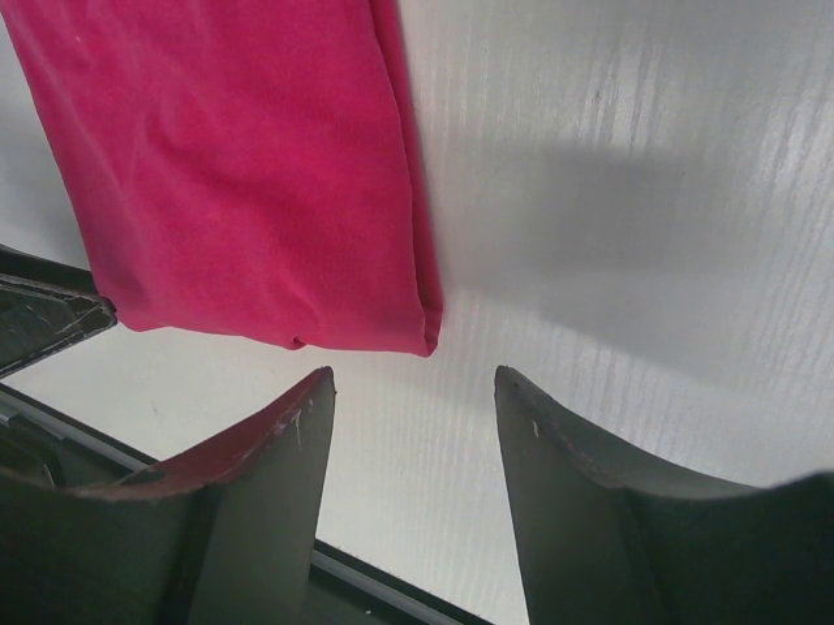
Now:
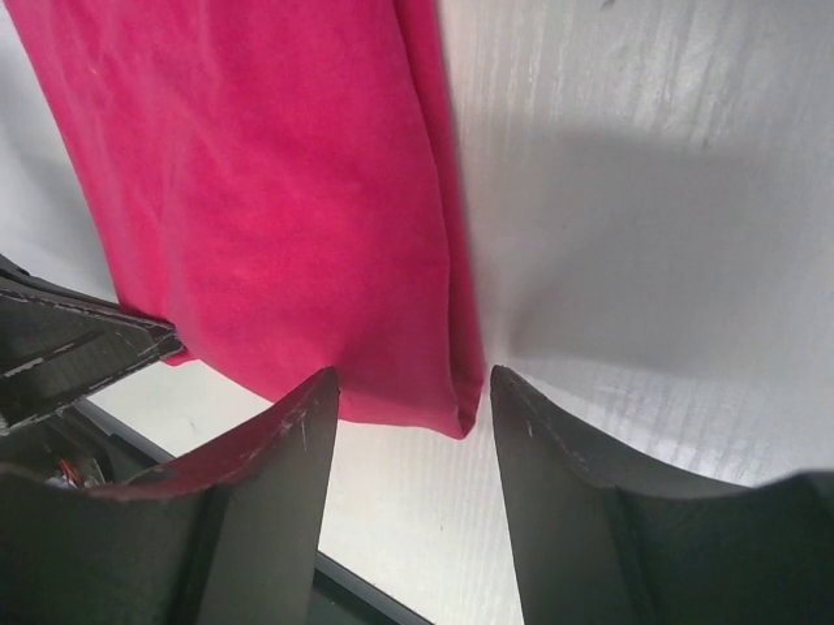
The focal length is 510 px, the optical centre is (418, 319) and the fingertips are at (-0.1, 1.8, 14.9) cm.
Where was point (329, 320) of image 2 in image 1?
[303, 254]
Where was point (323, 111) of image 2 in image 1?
[301, 61]
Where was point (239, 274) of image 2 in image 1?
[216, 217]
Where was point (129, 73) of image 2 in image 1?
[114, 38]
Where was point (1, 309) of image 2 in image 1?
out of view
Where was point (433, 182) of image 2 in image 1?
[395, 121]
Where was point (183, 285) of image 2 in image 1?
[159, 234]
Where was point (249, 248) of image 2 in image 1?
[226, 191]
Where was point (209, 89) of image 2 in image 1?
[199, 46]
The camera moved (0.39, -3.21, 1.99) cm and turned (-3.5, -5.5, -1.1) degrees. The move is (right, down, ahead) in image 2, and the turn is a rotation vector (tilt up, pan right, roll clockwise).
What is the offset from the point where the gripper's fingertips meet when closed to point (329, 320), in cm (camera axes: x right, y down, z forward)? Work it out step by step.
Same point in image 1: (303, 254)
Lens distortion: small
Corrected for the turn = (303, 254) rotated by (3.5, 5.5, 1.1) degrees = (354, 222)
Parallax in y = 222 - 320 = -98 px
Pixels from centre = 222 - 319 = -97 px
Depth = (focal length * move down - pixels from centre * move ahead) / parallax = (510 * (-3.21) - (-97) * 1.99) / (-98) = (-1637.1 - (-193.03)) / (-98) = -1444.07 / (-98) = 14.7 cm
Right of the camera = (x - centre x) * depth / focal length = (329 - 418) * 14.7 / 510 = -2.6 cm
Down from the camera = (y - centre y) * depth / focal length = (320 - 319) * 14.7 / 510 = 0.0 cm
From the fingertips = (right, down, depth) - fingertips = (-2.6, 0.0, 14.7) - (-0.1, 1.8, 14.9) = (-2.5, -1.8, -0.2) cm
Between the fingers? maybe
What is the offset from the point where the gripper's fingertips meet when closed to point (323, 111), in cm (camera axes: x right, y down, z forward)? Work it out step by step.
Same point in image 1: (301, 61)
Lens distortion: small
Corrected for the turn = (301, 61) rotated by (3.5, 5.5, 1.1) degrees = (354, 24)
Parallax in y = 24 - 111 = -87 px
Pixels from centre = 24 - 319 = -295 px
Depth = (focal length * move down - pixels from centre * move ahead) / parallax = (510 * (-3.21) - (-295) * 1.99) / (-87) = (-1637.1 - (-587.05)) / (-87) = -1050.05 / (-87) = 12.1 cm
Right of the camera = (x - centre x) * depth / focal length = (323 - 418) * 12.1 / 510 = -2.3 cm
Down from the camera = (y - centre y) * depth / focal length = (111 - 319) * 12.1 / 510 = -4.9 cm
From the fingertips = (right, down, depth) - fingertips = (-2.3, -4.9, 12.1) - (-0.1, 1.8, 14.9) = (-2.2, -6.7, -2.8) cm
Between the fingers? no
